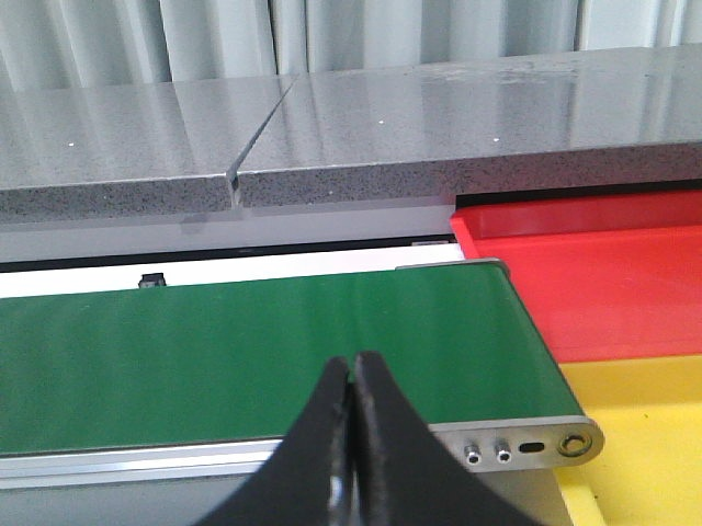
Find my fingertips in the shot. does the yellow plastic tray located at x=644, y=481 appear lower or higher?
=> lower
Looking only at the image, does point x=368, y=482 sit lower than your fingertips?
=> yes
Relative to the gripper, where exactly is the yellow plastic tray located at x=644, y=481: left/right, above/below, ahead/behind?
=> 0.155 metres right, 0.148 metres down, 0.133 metres forward
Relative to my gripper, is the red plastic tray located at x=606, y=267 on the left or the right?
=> right
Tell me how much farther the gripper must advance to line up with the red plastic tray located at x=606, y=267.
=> around 0.360 metres
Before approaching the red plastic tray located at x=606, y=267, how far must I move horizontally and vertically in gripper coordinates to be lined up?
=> 0.228 metres right, 0.117 metres down
